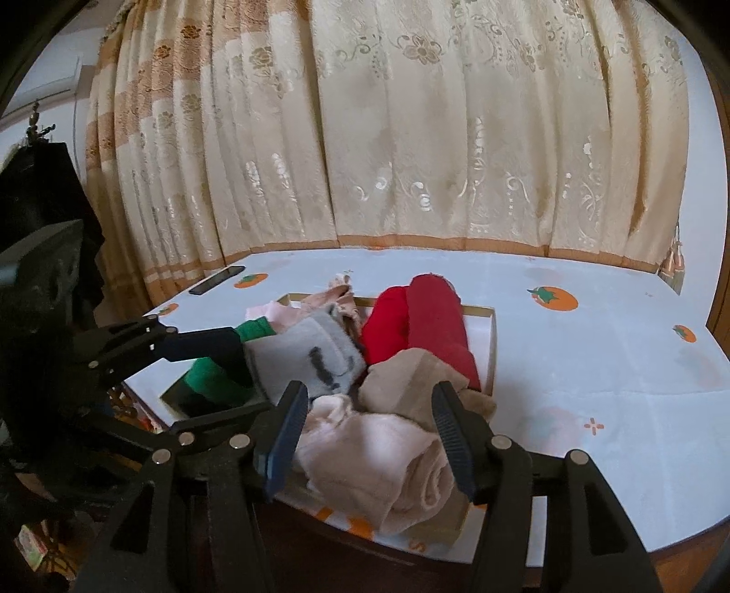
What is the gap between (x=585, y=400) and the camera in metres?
0.197

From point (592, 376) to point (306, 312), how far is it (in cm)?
31.4

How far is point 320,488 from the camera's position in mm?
135

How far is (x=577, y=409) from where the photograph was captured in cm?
19.1

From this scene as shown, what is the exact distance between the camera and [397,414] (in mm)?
157

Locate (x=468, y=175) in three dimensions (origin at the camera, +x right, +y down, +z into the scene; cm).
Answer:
(20.6, -28.6, 50.4)

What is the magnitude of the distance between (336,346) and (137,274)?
1588 millimetres

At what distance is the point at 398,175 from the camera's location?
549 mm

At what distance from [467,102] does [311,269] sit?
1.613ft

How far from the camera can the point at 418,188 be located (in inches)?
21.85

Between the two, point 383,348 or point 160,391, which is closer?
point 383,348

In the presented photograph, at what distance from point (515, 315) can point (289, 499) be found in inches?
13.22

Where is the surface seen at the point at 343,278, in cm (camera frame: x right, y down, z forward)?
(-3.2, -4.6, 35.5)

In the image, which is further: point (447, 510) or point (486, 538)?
point (447, 510)

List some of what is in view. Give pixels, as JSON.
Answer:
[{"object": "drawer", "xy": [491, 347]}]

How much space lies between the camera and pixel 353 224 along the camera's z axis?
0.667 meters

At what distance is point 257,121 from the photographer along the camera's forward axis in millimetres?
568

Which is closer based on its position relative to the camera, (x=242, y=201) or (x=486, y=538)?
(x=486, y=538)
